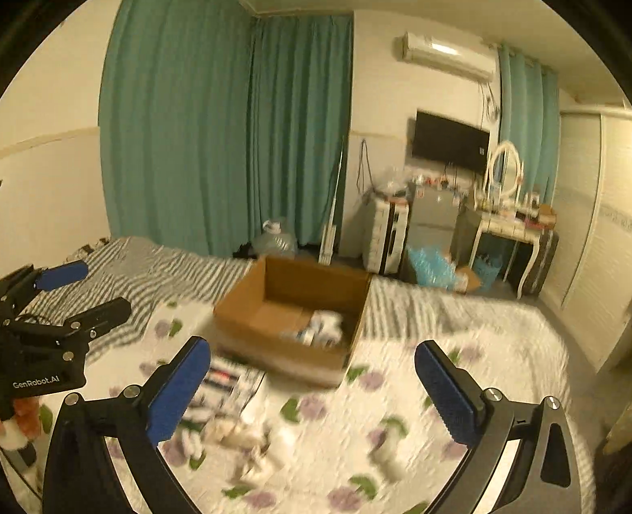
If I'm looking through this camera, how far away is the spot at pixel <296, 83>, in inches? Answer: ~71.3 in
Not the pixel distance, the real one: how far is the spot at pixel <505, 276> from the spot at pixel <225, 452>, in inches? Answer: ~105.1 in
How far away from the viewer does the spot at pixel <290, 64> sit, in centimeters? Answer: ~174.2 cm
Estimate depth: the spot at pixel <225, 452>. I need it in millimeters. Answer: ~241 mm
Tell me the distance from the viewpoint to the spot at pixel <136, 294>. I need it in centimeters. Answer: ~46.6 cm
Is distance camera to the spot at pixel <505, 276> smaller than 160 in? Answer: Yes
